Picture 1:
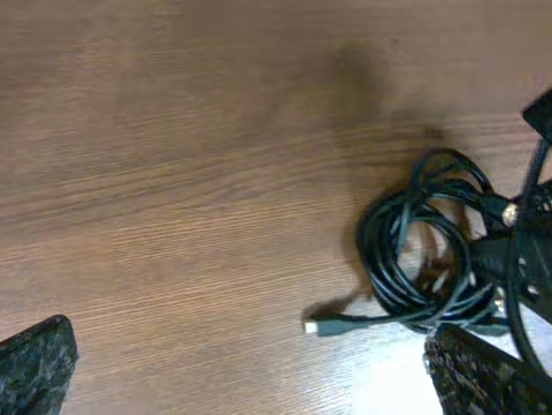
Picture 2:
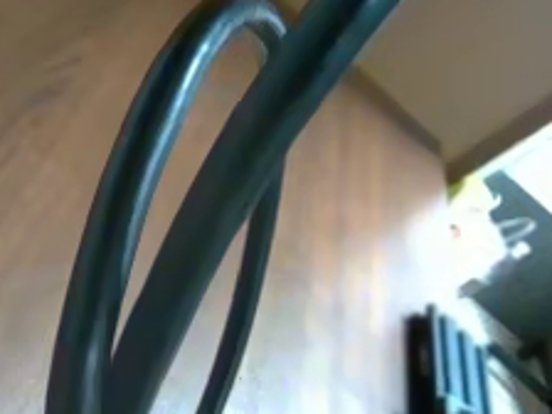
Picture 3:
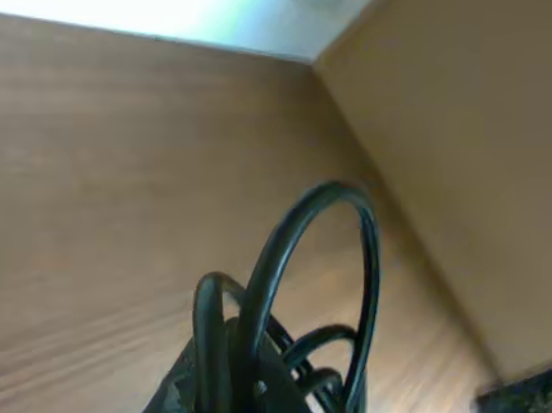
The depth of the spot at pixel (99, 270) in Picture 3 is 39.1 cm.
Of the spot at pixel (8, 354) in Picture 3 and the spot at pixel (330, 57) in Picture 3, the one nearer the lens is the spot at pixel (8, 354) in Picture 3.
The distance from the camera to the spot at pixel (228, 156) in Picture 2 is 8.9 cm.
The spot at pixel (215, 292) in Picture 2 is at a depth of 49.1 cm.
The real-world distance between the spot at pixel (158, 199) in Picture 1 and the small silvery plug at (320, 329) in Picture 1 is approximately 15.4 cm.
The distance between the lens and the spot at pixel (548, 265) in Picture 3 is 76.3 cm.
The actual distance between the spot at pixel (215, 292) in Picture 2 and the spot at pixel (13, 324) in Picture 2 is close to 15.8 cm.
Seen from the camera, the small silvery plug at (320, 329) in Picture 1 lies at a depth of 28.4 cm.
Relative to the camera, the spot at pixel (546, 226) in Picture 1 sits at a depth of 20.8 cm.
